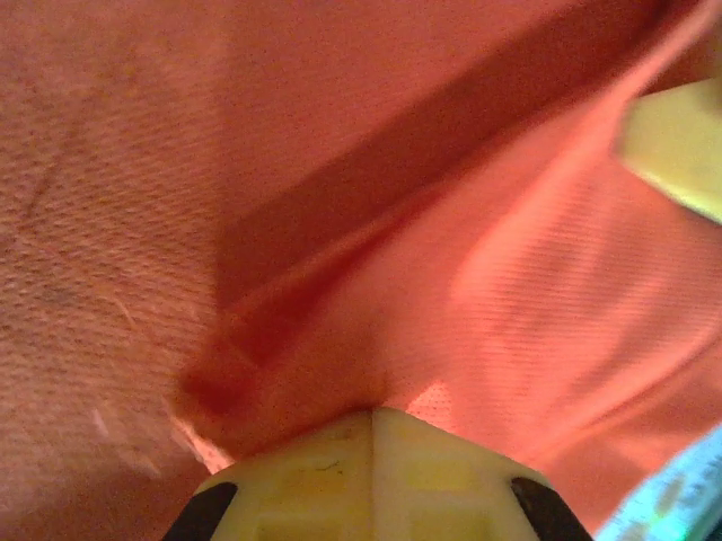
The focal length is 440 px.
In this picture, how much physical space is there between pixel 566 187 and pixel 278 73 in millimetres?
75

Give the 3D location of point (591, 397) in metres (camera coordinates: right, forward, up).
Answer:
(0.069, 0.132, -0.038)

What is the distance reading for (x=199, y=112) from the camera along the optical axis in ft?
0.209

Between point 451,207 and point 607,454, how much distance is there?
12.0 cm

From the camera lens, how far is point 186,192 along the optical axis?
6.6 cm

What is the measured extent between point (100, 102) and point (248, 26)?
0.023m

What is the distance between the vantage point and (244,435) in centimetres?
8.1

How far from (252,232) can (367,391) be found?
4.2 centimetres

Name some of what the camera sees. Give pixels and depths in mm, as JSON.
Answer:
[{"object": "t-shirt", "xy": [340, 169], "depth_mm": 78}]

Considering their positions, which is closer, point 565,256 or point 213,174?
point 213,174

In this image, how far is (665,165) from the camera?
0.113 meters

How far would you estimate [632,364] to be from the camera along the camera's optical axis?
5.33 inches

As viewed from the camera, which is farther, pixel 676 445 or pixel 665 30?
pixel 676 445

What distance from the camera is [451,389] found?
0.103 meters

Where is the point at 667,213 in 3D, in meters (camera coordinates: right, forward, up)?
(0.087, 0.126, 0.017)

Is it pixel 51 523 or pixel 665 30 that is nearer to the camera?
pixel 51 523

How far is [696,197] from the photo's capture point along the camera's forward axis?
0.112m

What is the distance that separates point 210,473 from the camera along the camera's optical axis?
3.16 inches
